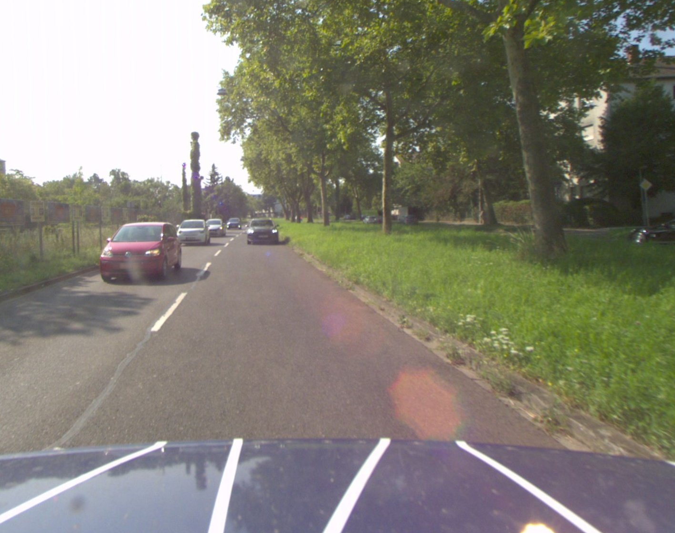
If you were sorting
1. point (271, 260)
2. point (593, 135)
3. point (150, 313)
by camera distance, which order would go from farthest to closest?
1. point (593, 135)
2. point (271, 260)
3. point (150, 313)

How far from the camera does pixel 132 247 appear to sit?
10.2 m

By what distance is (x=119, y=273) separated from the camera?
9.65 m

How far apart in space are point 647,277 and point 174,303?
8.00 m

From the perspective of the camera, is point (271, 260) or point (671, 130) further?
point (671, 130)

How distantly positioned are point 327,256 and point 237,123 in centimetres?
2344

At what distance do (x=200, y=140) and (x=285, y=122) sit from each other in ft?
51.1

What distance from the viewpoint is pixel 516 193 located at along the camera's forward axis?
177 ft

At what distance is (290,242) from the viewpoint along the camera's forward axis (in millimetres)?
24980

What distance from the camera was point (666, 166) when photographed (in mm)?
37858

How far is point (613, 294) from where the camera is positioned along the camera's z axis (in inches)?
269

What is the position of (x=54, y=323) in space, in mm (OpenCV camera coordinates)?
(-4633, 975, 6370)

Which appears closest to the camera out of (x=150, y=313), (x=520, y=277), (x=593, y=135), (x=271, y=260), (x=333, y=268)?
(x=150, y=313)

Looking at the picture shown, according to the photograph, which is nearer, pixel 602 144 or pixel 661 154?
pixel 661 154

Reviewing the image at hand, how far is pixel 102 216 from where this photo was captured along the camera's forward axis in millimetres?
16547

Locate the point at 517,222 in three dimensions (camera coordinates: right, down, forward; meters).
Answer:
(16.68, -4.60, 47.68)

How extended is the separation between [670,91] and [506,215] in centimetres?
1593

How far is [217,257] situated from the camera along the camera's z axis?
17350 mm

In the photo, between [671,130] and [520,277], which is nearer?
[520,277]

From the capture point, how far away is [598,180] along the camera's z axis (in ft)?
139

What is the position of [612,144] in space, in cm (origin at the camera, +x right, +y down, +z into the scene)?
(2102, -1002, 3998)

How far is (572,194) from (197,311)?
4749cm

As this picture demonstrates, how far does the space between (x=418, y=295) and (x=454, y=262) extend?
378 cm
